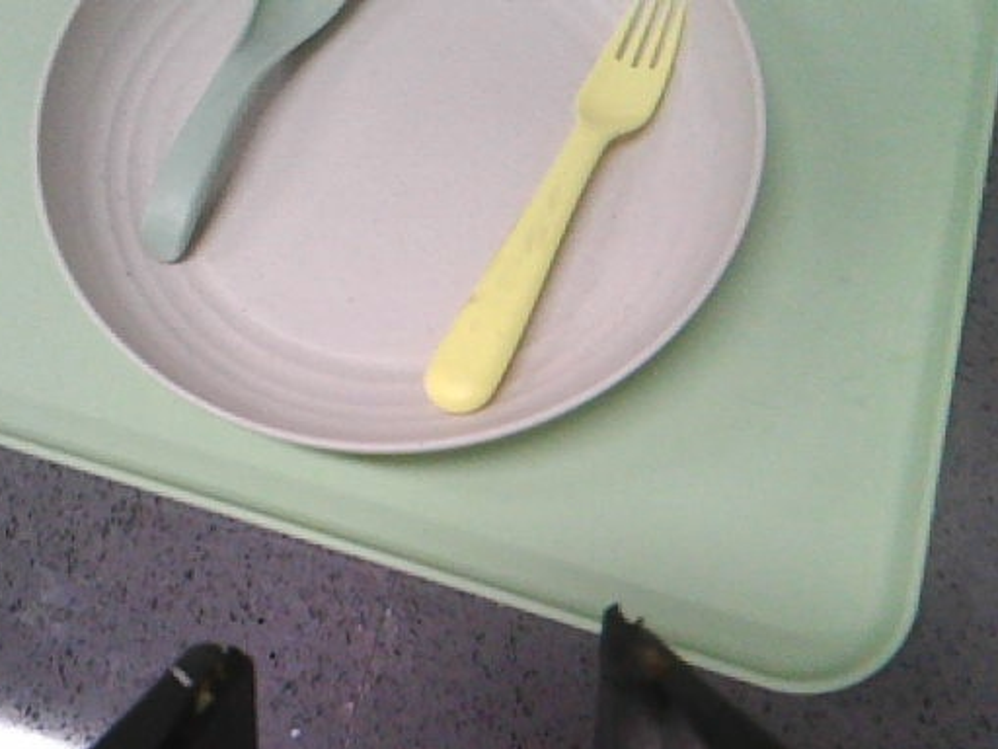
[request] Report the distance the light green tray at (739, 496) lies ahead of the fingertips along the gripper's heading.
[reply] 0.163 m
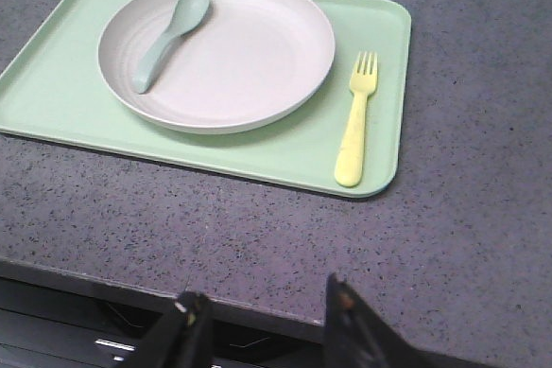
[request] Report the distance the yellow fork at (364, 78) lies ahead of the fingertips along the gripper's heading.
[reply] 0.360 m
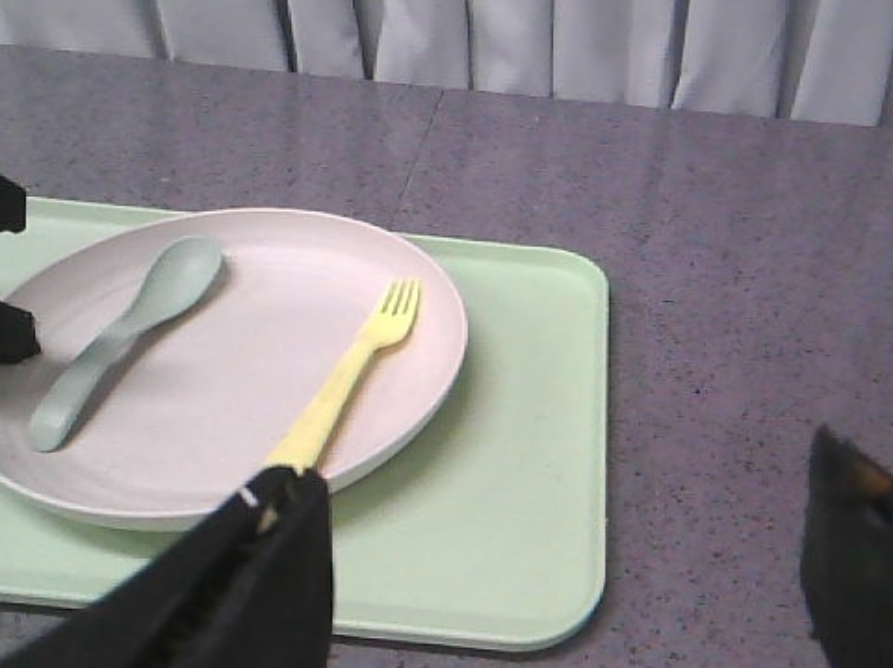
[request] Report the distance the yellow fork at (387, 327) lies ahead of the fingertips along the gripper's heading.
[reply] 0.339 m
